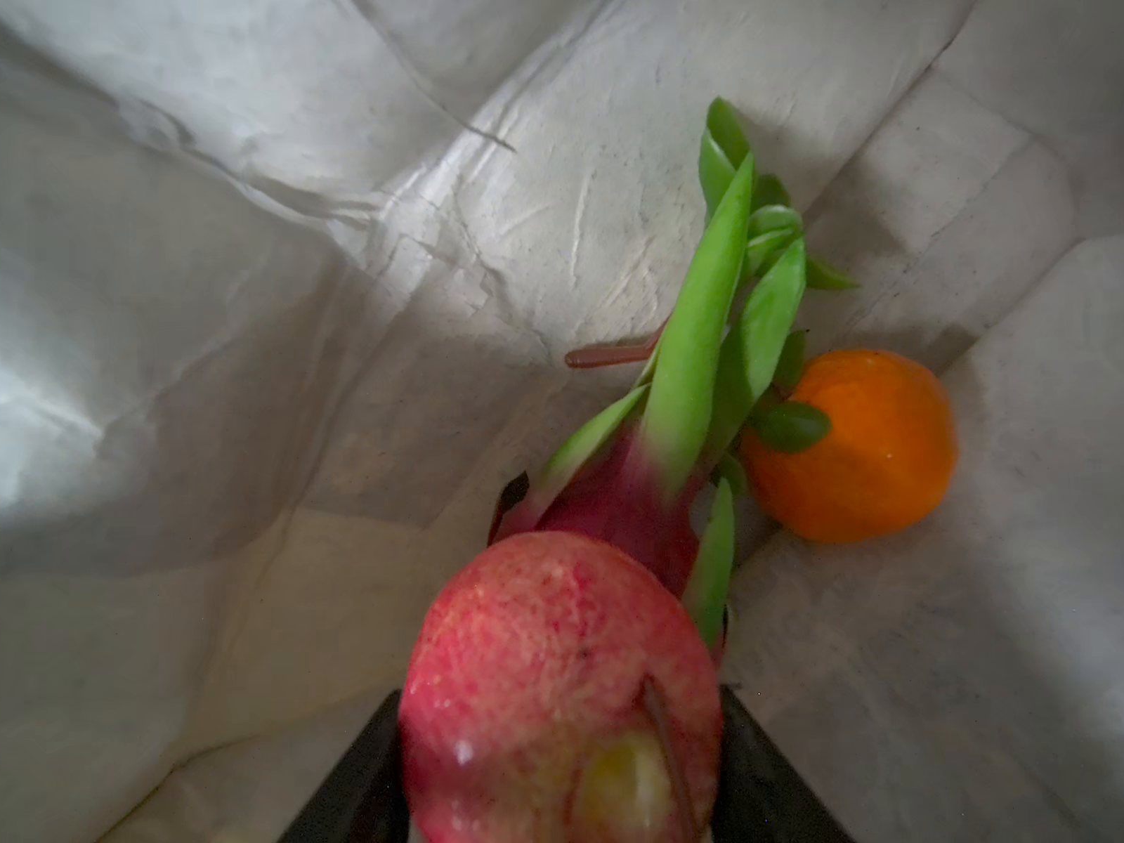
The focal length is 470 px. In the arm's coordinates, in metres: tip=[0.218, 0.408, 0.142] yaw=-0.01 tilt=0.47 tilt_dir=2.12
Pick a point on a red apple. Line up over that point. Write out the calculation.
Red apple: at (560, 679)
Spot straight below the gripper: (546, 710)
Error right in the image ≈ 0.009 m
Error up in the image ≈ 0.019 m
Image right, in the arm's axes = (cos(yaw), sin(yaw)) = (cos(-0.01), sin(-0.01)) = (1.000, -0.010)
Image up, in the arm's axes = (-sin(yaw), cos(yaw)) = (0.010, 1.000)
Move = error right * image right + error up * image up = 0.009 * (1.000, -0.010) + 0.019 * (0.010, 1.000) = (0.009, 0.019) m
New position = tip + move = (0.218, 0.408) + (0.009, 0.019) = (0.227, 0.427) m
Distance to move = sqrt(0.009^2 + 0.019^2) = 0.021 m
Lined up already (within 0.02 m)? 0.021 >= 0.02, so no
